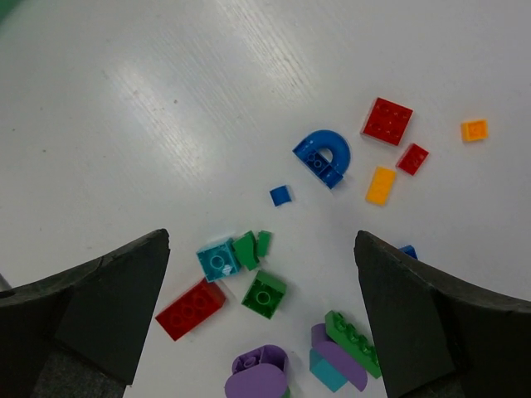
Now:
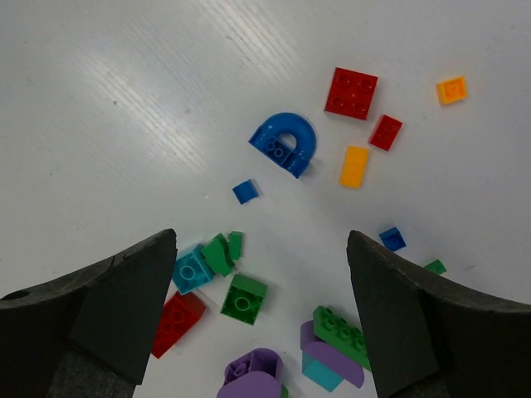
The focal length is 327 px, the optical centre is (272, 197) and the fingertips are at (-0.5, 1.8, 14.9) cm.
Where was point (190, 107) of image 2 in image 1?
[242, 114]
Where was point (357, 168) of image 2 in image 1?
[384, 187]
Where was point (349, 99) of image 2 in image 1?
[386, 125]
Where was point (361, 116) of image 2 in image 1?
[394, 141]
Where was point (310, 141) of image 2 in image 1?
[345, 158]
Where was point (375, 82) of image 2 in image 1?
[410, 114]
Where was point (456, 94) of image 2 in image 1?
[478, 134]
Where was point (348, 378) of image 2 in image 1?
[351, 380]
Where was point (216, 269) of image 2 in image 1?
[243, 263]
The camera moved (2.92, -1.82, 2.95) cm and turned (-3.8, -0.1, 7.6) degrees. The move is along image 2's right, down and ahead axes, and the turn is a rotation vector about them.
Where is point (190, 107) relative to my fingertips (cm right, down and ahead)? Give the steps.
In image 1: (242, 114)
Lens distortion: small
With the camera's turn undone = (242, 114) rotated by (3.8, 0.1, -7.6) degrees = (230, 95)
Parallax in x = 230 − 190 = 40 px
Pixels from centre = 230 − 272 = -42 px
Depth = (focal length × move right − pixels from centre × move ahead) / parallax = (327 × 2.92 − (-42) × 2.95) / 40 = (954.84 − (-123.9)) / 40 = 1078.74 / 40 = 27.0 cm
Right of the camera = (x − centre x) × depth / focal length = (190 − 272) × 27.0 / 327 = -6.8 cm
Down from the camera = (y − centre y) × depth / focal length = (107 − 197) × 27.0 / 327 = -7.4 cm
From the fingertips = (right, down, depth) − fingertips = (-6.8, -7.4, 27.0) − (-0.5, 1.8, 14.9) = (-6.3, -9.2, 12.1) cm
Between the fingers? no
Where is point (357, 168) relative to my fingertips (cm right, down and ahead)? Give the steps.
In image 1: (384, 187)
Lens distortion: small
With the camera's turn undone = (384, 187) rotated by (3.8, 0.1, -7.6) degrees = (382, 150)
Parallax in x = 382 − 357 = 25 px
Pixels from centre = 382 − 272 = 110 px
Depth = (focal length × move right − pixels from centre × move ahead) / parallax = (327 × 2.92 − 110 × 2.95) / 25 = (954.84 − 324.5) / 25 = 630.34 / 25 = 25.2 cm
Right of the camera = (x − centre x) × depth / focal length = (357 − 272) × 25.2 / 327 = 6.6 cm
Down from the camera = (y − centre y) × depth / focal length = (168 − 197) × 25.2 / 327 = -2.2 cm
From the fingertips = (right, down, depth) − fingertips = (6.6, -2.2, 25.2) − (-0.5, 1.8, 14.9) = (7.1, -4.0, 10.3) cm
Between the fingers? no
